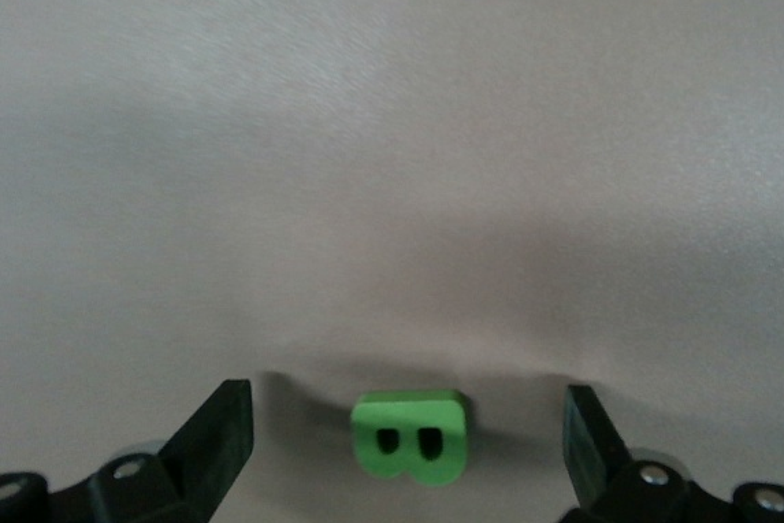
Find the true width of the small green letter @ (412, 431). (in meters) 0.031
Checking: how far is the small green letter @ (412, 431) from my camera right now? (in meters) 0.146
